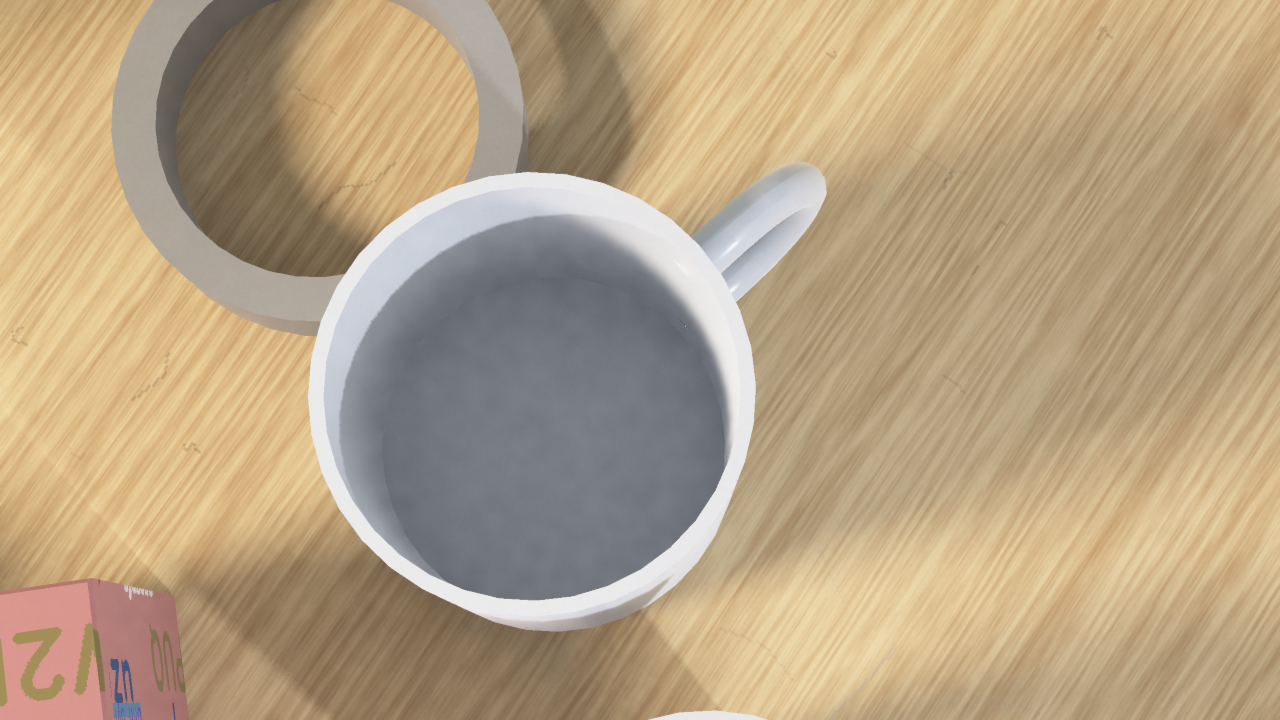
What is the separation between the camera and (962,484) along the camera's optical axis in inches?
22.48

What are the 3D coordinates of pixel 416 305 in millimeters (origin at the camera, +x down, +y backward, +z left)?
(-12, -537, 50)

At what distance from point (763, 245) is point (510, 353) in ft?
0.231

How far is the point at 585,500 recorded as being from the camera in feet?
1.860

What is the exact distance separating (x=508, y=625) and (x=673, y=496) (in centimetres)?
5.0

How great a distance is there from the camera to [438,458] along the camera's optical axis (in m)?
0.569

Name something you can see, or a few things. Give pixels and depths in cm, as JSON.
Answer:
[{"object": "mug", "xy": [547, 389], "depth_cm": 57.1}]

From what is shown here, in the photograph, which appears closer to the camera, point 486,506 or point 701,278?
point 701,278

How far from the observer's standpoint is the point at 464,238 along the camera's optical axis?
508mm

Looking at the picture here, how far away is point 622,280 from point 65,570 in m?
0.150

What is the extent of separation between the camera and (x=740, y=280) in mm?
548

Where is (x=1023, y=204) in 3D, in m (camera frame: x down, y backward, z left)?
(-0.038, -0.581, -0.093)

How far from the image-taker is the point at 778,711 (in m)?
0.564

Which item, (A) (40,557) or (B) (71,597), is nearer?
(B) (71,597)

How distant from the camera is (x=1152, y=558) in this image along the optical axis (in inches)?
22.38

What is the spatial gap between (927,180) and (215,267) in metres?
0.172

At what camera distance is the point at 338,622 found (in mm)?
567
